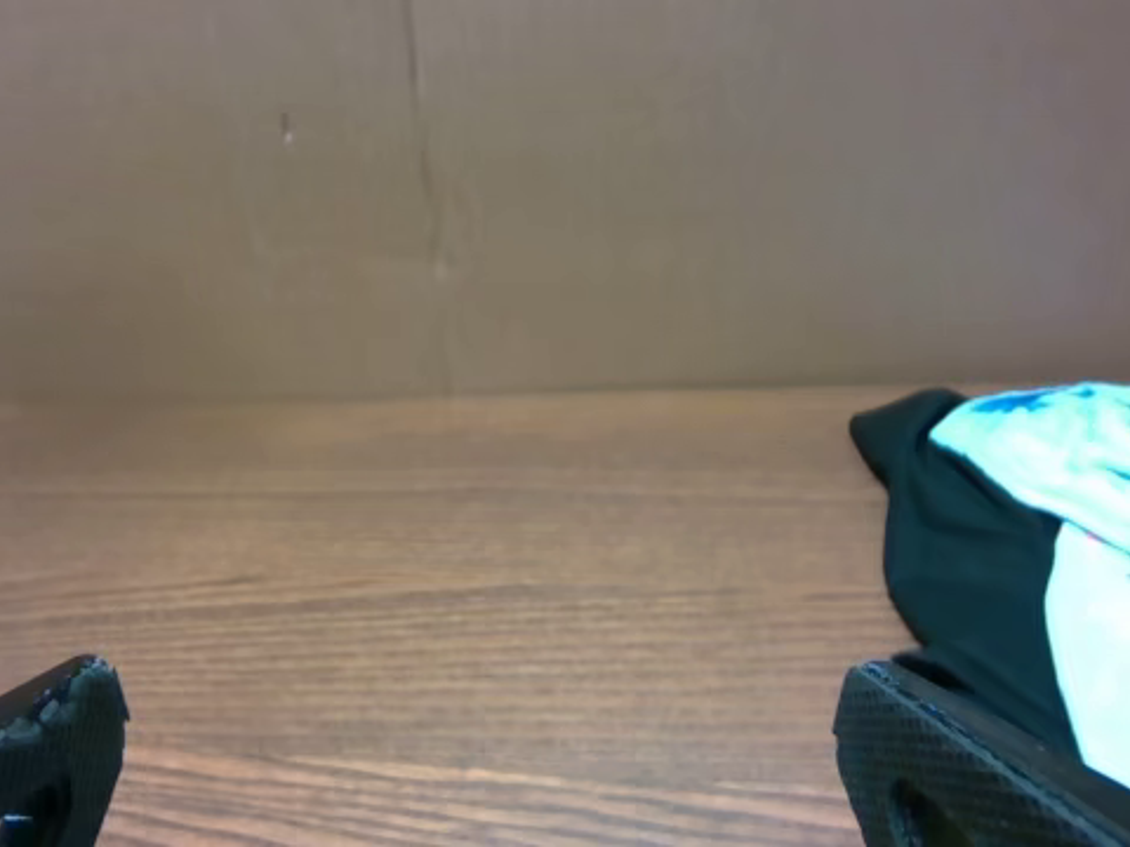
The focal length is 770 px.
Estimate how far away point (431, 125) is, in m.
0.54
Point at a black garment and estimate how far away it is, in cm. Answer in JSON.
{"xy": [968, 544], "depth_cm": 38.3}
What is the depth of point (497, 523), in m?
0.47
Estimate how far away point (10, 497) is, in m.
0.55
